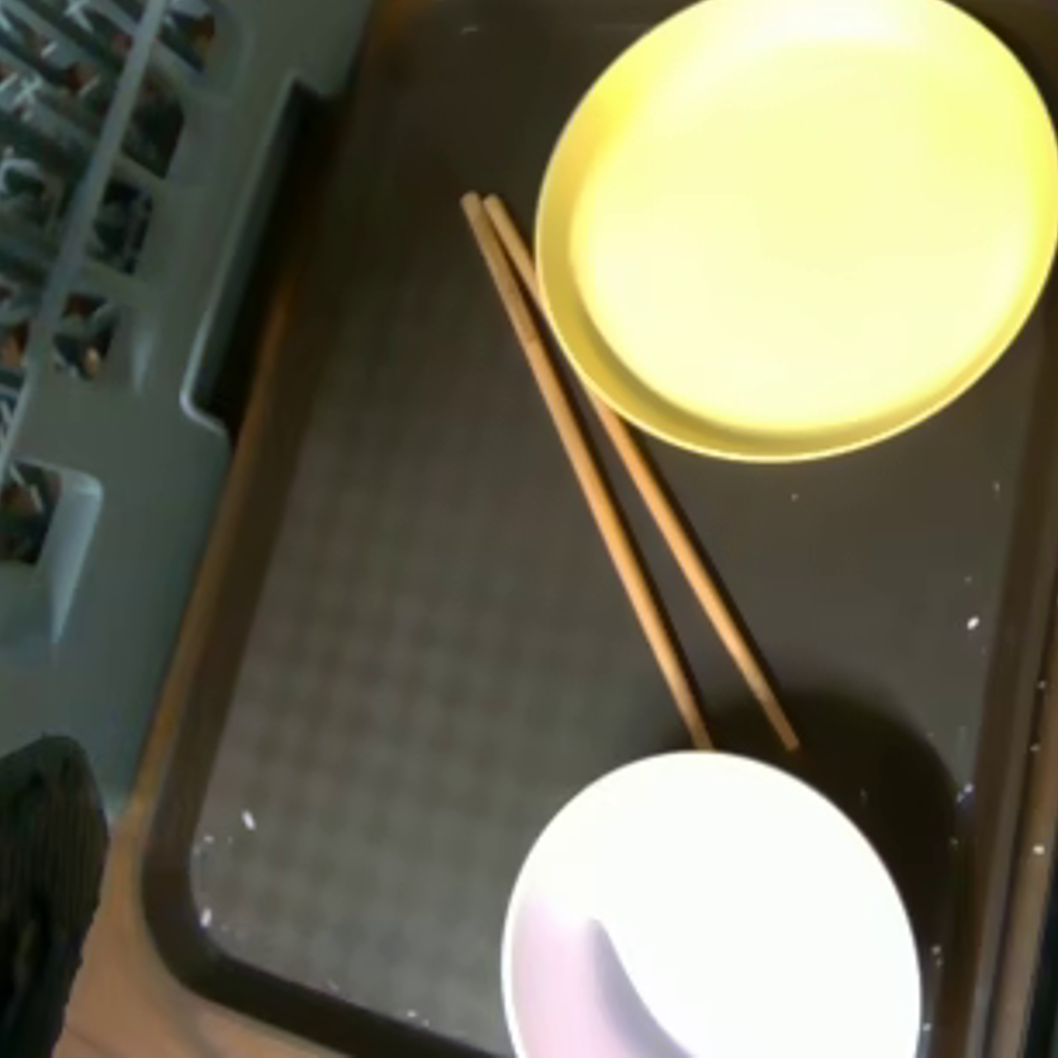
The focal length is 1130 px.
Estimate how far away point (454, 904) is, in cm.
38.5
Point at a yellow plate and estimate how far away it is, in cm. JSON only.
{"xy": [800, 209], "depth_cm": 41.1}
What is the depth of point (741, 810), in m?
0.333
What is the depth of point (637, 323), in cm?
41.6
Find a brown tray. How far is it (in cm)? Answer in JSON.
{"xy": [437, 689], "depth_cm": 40.7}
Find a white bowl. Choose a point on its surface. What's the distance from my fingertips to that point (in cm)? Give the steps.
Where the fingertips would meet: at (637, 842), depth ≈ 9.5 cm
White bowl: at (707, 931), depth ≈ 34.6 cm
Ahead = object depth − fingertip depth = 34.6 − 9.5 = 25.1 cm
Right of the fingertips ≈ 2.1 cm
Down from the fingertips ≈ 12.0 cm
Straight-line distance = √(ahead² + right² + down²) = √(25.1² + 2.1² + 12.0²) = 27.9 cm
